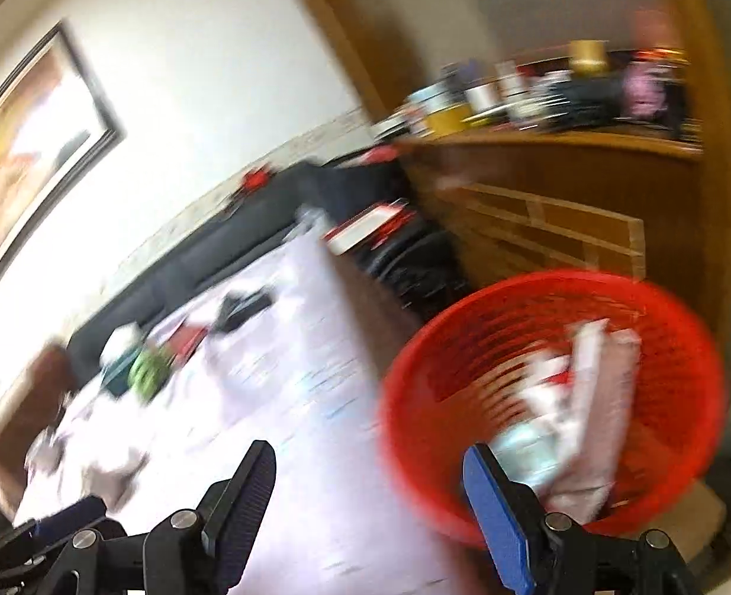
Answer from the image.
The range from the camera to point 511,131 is 508 mm.
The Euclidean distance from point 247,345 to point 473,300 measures 346 mm.
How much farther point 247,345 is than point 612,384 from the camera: 294 mm.
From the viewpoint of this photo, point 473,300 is 273 mm away.
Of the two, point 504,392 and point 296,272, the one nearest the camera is point 504,392.
